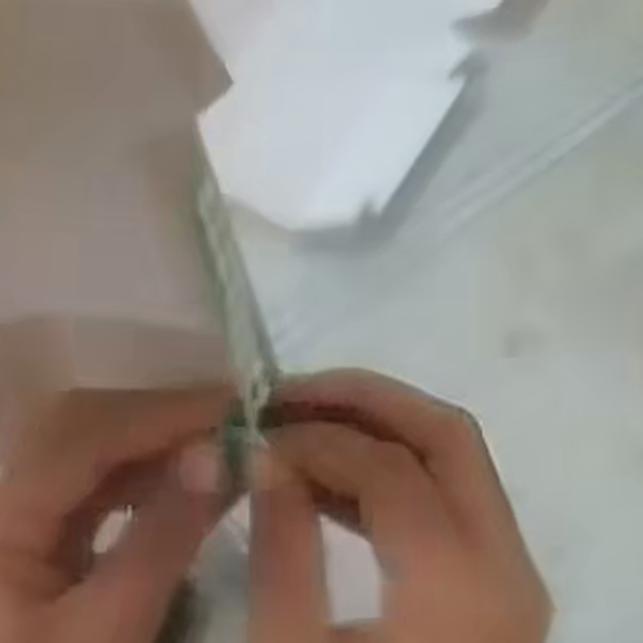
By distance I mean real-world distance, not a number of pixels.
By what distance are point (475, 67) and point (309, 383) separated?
414 millimetres

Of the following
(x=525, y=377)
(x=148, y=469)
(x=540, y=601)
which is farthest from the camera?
(x=525, y=377)

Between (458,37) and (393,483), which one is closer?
(393,483)

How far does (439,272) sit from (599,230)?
0.307ft

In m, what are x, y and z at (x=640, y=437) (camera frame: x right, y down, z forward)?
(0.164, 0.059, 0.618)

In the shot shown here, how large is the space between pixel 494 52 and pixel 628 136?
93 mm

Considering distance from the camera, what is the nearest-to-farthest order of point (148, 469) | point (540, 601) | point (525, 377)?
point (540, 601) < point (148, 469) < point (525, 377)

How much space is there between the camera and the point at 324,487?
31.0 cm

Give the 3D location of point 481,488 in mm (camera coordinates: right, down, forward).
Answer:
(41, 43, 308)

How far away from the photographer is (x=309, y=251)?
67.7 centimetres

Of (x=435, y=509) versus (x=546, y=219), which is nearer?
(x=435, y=509)

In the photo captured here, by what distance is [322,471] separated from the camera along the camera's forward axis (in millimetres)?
311

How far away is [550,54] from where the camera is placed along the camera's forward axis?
703 mm

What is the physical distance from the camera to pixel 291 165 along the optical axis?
2.260 ft

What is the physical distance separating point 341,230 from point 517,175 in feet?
0.349

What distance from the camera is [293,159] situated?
69.0 cm

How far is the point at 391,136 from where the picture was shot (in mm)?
686

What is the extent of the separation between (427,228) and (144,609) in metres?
0.389

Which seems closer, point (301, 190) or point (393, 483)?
point (393, 483)

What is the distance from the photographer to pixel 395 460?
0.310m

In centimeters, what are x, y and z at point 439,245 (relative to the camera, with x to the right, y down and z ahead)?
(6.6, -4.3, 66.6)

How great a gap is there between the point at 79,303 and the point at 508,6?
16.73 inches

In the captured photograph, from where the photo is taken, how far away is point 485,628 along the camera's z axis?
11.57 inches
